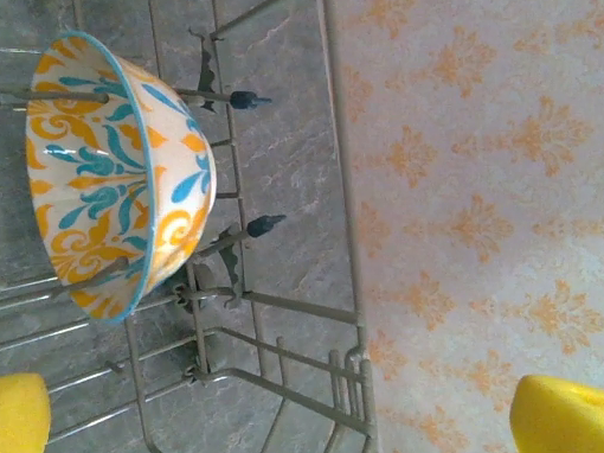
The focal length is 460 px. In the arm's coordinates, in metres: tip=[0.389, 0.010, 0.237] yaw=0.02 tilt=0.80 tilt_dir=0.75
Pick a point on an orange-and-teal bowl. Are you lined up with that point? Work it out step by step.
Orange-and-teal bowl: at (116, 173)
Where the gripper would land if lowered straight down: (98, 316)
Error right in the image ~ 0.022 m
Error up in the image ~ 0.069 m
Image right, in the arm's axes = (cos(yaw), sin(yaw)) = (cos(0.02), sin(0.02)) = (1.000, 0.020)
Image up, in the arm's axes = (-sin(yaw), cos(yaw)) = (-0.020, 1.000)
Move = error right * image right + error up * image up = 0.022 * (1.000, 0.020) + 0.069 * (-0.020, 1.000) = (0.021, 0.069) m
Target = tip + move = (0.389, 0.010) + (0.021, 0.069) = (0.410, 0.079) m
Length of the move = sqrt(0.021**2 + 0.069**2) = 0.072 m
Lined up (within 0.02 m)? 0.072 >= 0.02, so no
